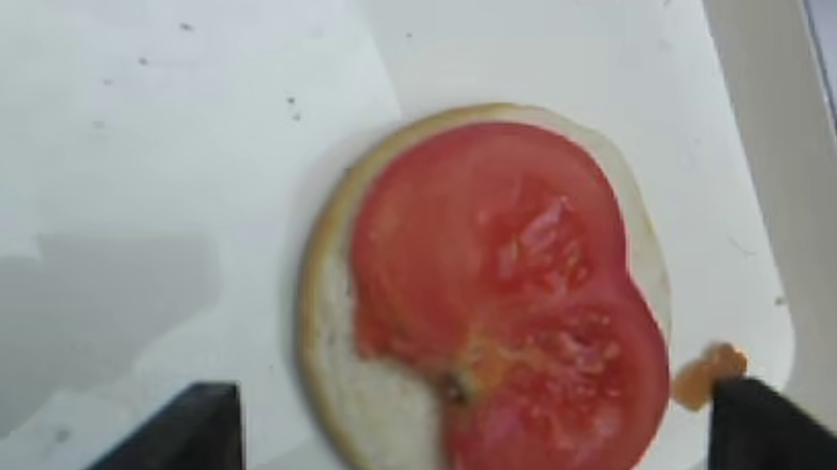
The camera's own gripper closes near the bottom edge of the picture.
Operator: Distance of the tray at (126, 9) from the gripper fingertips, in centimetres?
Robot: 11cm
